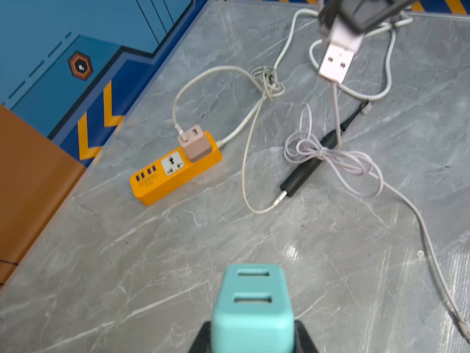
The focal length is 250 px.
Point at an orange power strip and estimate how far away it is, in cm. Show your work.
Position in the image: (172, 170)
Edge pixels: (166, 155), (184, 183)
Apparent size = √((184 - 166)² + (183 - 155)²) = 33 px
Real size ≈ 5.5 cm
Distance = focal length × real size / apparent size = 250 × 5.5 / 33 = 41.7 cm
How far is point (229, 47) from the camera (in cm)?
59.1
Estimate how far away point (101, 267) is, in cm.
41.0
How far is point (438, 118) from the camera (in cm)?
41.7
